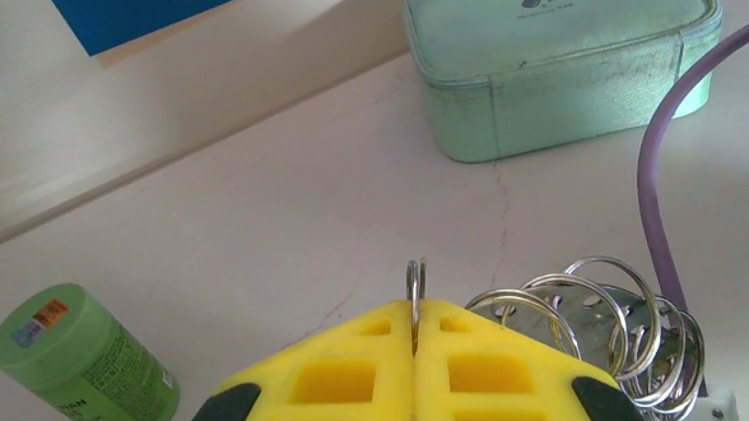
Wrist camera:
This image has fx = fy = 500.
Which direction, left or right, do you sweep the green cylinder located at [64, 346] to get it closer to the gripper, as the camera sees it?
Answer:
right
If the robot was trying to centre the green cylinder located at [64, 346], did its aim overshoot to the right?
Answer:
yes
